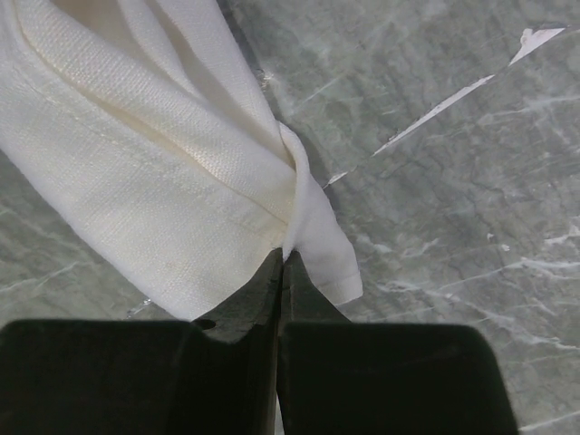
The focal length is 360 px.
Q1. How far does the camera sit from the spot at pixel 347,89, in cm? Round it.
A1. 15 cm

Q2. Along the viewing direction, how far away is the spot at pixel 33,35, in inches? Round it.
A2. 4 in

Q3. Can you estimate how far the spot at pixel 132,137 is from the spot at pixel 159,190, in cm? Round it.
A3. 2 cm

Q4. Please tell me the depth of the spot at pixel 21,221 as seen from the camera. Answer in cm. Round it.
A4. 15 cm

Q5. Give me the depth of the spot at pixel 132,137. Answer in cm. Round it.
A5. 13 cm

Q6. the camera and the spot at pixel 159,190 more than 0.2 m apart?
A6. no

